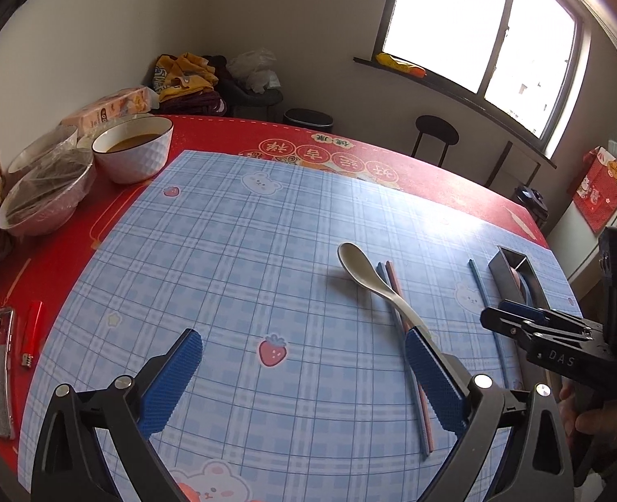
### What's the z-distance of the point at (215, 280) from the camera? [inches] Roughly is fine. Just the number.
10

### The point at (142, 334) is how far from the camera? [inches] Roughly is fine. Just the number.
7

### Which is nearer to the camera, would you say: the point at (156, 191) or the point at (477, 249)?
point at (156, 191)

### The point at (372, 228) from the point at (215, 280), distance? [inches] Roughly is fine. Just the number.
9

